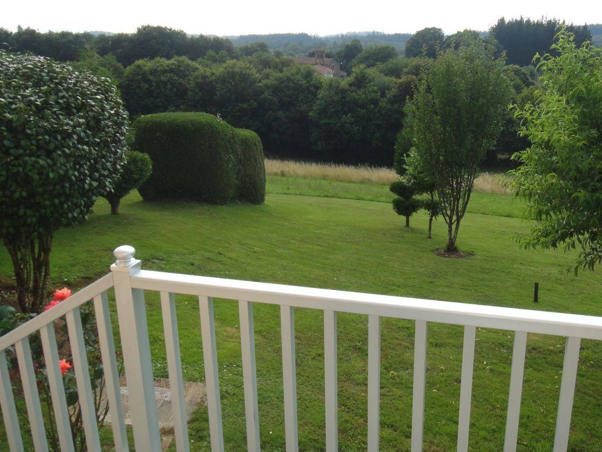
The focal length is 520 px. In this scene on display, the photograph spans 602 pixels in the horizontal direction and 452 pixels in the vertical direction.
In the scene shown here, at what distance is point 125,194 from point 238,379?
5.71 meters

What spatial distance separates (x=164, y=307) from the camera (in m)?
1.56

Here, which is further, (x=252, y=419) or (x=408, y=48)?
(x=408, y=48)

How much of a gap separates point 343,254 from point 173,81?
28.9 metres

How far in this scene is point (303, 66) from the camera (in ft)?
116

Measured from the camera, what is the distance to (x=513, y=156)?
4.71 metres

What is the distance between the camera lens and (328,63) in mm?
48304

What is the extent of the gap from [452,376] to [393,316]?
8.98 feet

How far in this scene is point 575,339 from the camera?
1185mm

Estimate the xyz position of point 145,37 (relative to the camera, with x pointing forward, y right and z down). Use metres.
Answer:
(40.28, -11.88, -14.48)

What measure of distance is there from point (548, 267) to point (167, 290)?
7.12 metres

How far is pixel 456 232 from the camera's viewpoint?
818 cm

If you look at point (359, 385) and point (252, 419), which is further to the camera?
point (359, 385)

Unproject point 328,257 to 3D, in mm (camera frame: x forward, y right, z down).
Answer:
(7213, 401, 436)

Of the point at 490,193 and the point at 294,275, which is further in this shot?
the point at 490,193

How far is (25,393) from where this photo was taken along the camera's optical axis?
1.83 metres

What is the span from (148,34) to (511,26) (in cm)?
3098

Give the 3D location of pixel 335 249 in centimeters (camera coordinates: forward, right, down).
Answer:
(772, 53, 35)

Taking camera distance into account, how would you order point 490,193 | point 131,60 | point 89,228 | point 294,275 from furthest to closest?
1. point 131,60
2. point 490,193
3. point 89,228
4. point 294,275

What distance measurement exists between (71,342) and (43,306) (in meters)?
2.97

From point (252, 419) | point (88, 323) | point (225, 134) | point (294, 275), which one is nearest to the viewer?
point (252, 419)

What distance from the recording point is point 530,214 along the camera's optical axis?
4.20 meters

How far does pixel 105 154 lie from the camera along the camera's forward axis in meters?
3.87
